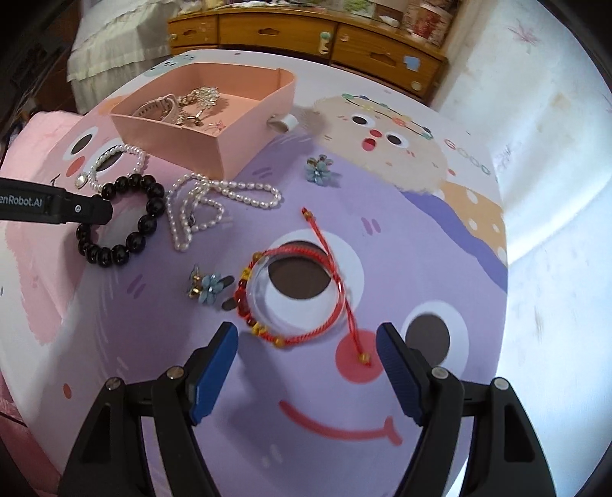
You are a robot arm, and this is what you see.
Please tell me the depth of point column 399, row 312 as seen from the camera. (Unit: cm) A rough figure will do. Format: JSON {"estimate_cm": 15}
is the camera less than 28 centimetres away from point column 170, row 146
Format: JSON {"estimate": true}
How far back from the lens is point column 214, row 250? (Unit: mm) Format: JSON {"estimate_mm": 145}
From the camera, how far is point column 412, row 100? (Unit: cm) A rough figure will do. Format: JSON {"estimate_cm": 29}
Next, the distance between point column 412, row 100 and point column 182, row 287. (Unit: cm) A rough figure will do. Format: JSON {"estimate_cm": 41}
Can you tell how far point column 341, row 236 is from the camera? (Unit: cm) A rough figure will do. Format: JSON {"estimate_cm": 16}
